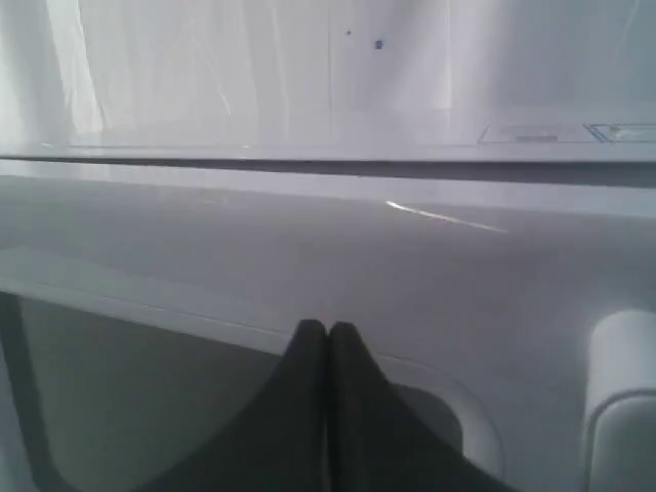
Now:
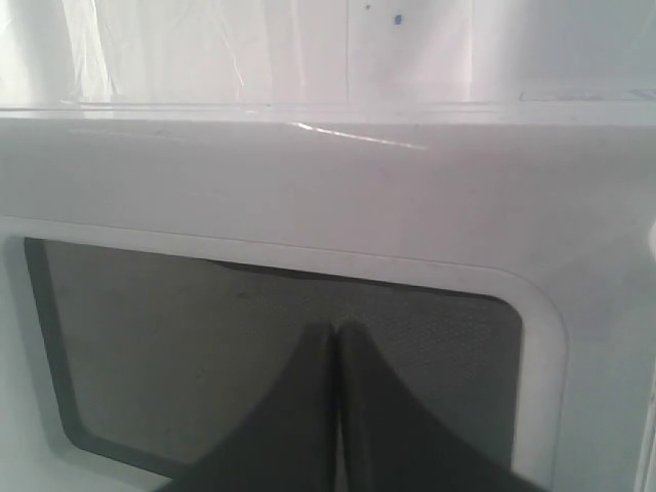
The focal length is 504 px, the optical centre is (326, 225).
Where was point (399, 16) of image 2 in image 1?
[379, 41]
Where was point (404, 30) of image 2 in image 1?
[385, 53]
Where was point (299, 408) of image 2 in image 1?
on the gripper
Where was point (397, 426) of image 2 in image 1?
on the gripper
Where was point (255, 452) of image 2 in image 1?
on the gripper
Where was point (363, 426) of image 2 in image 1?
on the gripper
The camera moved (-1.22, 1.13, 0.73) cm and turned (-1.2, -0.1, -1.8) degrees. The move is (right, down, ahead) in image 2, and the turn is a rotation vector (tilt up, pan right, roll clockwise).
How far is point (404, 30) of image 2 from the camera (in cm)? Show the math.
Same point in image 1: (385, 53)
Lens distortion: small
Without the rotation = (385, 53) rotated by (1.2, 0.1, 1.8) degrees = (392, 43)
Disparity in y = 43 - 30 = 13 px
Pixels from centre = 43 - 225 = -182 px
Depth = (focal length * move down - pixels from centre * move ahead) / disparity = (504 * 1.13 - (-182) * 0.73) / 13 = (569.52 - (-132.86)) / 13 = 702.38 / 13 = 54.0 cm
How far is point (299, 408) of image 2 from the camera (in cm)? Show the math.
Same point in image 1: it moves with the camera, so can't triangulate
Depth: about 7.9 cm
